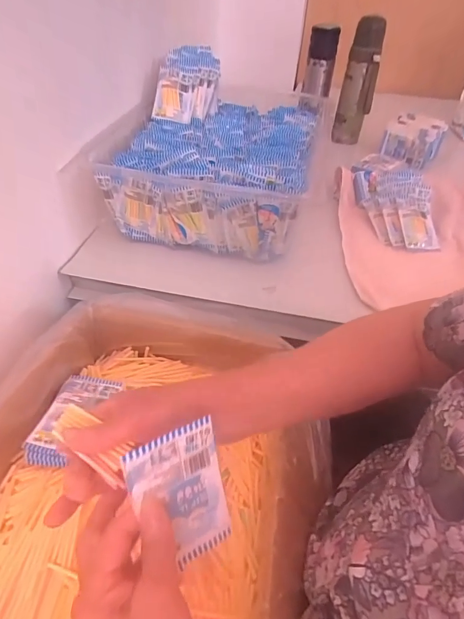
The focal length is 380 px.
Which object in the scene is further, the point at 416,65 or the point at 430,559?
the point at 416,65

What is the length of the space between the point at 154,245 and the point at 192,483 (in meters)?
0.410

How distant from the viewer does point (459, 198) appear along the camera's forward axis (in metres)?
0.705

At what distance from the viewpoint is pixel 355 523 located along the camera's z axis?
301mm

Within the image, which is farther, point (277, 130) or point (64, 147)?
point (64, 147)

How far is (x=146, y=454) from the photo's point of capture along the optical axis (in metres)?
0.246

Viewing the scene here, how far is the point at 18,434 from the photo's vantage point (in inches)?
15.21

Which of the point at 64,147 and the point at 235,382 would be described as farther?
the point at 64,147

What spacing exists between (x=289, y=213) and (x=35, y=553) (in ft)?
1.505

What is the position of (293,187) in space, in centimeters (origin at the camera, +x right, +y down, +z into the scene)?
(8.1, -16.0, 49.6)

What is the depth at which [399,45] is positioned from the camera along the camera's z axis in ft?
3.747

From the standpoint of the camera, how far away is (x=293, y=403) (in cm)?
32.8

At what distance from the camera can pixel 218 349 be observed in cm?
45.0

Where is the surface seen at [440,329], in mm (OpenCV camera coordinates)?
(170, 16, 307)

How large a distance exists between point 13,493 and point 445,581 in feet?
1.192

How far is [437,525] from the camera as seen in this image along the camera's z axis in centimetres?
22.2

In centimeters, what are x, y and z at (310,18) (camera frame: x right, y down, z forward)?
(22.7, -83.8, 108.6)

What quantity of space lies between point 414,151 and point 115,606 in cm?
91.4

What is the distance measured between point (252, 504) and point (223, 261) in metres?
0.334

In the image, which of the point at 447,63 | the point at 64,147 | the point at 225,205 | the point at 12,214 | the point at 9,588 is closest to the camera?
the point at 9,588

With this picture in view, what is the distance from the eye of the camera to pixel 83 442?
0.283 meters

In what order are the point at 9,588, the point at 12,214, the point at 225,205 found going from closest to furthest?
the point at 9,588 < the point at 225,205 < the point at 12,214

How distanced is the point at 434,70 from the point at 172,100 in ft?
3.245
